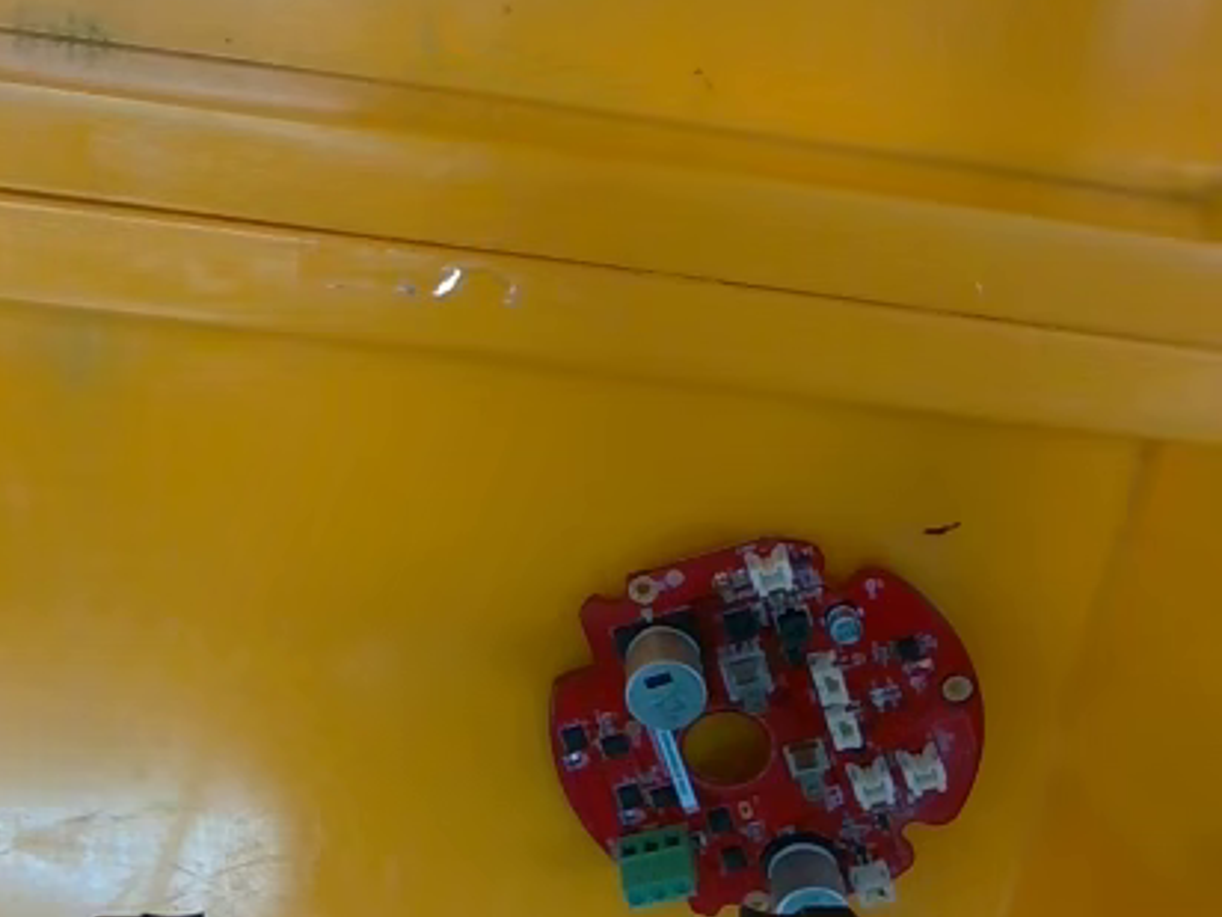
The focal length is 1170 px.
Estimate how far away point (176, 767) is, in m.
0.258
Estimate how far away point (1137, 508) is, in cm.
25.2
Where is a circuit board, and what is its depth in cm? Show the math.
Position in the image: (704, 719)
Edges: (552, 735), (984, 712)
Span in pixels = √((984 - 552)² + (735 - 712)²) = 433 px
Actual span ≈ 9.2 cm
Distance = focal length · actual span / span in pixels = 1170 · 9.2 / 433 = 24.9 cm
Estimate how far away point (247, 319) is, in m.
0.166
